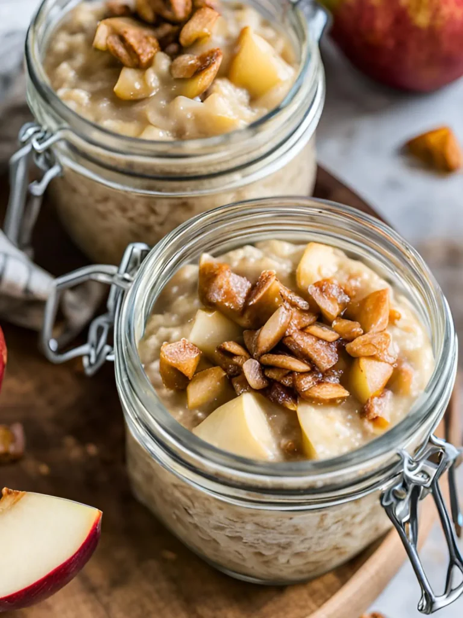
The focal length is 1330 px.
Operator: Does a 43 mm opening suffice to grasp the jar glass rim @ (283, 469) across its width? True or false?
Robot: False
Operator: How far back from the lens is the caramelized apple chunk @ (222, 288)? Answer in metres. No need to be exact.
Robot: 0.37 m
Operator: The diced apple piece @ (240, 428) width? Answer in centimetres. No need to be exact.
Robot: 2 cm
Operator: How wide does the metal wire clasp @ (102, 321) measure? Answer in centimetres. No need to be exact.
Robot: 2 cm
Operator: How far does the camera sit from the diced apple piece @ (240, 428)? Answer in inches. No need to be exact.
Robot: 13 in
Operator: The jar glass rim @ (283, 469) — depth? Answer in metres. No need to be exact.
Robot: 0.33 m
